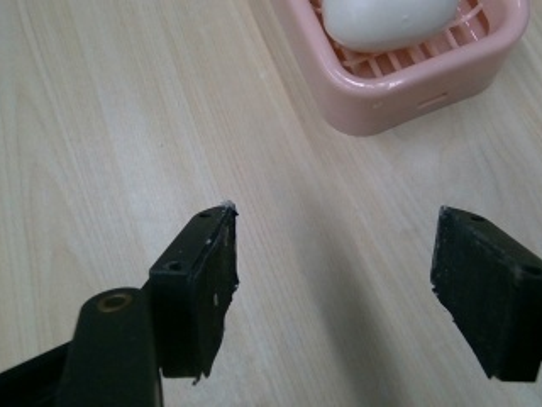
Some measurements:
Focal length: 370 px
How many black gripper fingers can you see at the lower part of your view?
Two fingers.
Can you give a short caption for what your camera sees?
Open gripper near a pink soap dish on a wooden surface
I wonder if the dish near (x=402, y=80) is further away from the camera than the surface at (x=51, y=343). True or false?
False.
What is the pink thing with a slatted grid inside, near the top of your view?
It looks like a plastic soap dish.
